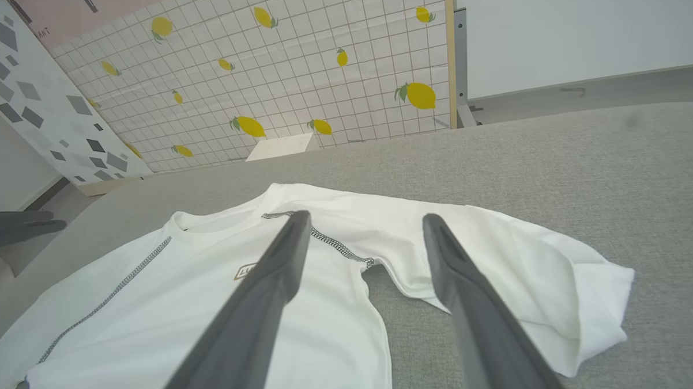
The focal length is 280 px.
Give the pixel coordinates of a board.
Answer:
[32,115]

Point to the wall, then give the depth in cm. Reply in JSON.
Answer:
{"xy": [562, 33], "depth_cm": 83.0}

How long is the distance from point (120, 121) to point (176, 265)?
108.4 cm

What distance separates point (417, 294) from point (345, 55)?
755 millimetres

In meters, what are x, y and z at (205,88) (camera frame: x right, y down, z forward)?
(-0.462, -0.351, 0.944)

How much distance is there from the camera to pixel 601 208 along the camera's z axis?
23.4 cm

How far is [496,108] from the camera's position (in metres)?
1.027

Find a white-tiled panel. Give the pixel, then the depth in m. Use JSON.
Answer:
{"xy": [275, 74], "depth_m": 0.876}

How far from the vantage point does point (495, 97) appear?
1.002m

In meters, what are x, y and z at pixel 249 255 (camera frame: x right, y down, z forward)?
(-0.101, 0.065, 0.303)

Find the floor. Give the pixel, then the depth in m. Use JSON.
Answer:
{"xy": [592, 88], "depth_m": 0.927}

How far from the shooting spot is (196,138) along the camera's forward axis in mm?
1098

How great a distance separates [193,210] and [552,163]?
1.488ft

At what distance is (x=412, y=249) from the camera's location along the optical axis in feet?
0.776

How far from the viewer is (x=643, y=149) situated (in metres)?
0.274

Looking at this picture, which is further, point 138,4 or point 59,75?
point 59,75

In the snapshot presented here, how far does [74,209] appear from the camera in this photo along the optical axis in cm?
143.1

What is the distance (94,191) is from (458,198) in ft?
5.902

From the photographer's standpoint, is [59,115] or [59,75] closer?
[59,75]

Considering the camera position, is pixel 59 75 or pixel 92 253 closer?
pixel 92 253

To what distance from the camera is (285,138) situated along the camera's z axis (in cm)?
101.5
